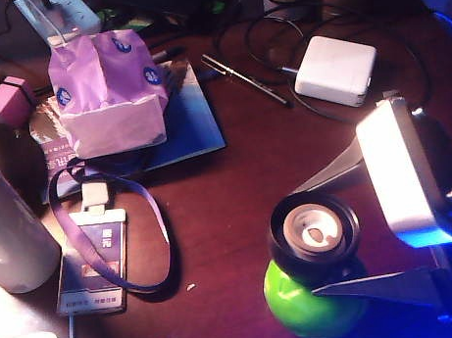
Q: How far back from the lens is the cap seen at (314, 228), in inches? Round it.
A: approx. 13 in
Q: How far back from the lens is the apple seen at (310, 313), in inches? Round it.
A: approx. 13 in
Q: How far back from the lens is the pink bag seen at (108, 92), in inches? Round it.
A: approx. 17 in
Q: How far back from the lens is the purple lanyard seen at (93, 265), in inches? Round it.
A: approx. 17 in
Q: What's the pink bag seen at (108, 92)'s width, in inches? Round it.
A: approx. 5 in
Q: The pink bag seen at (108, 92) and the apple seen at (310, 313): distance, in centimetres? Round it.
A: approx. 27 cm
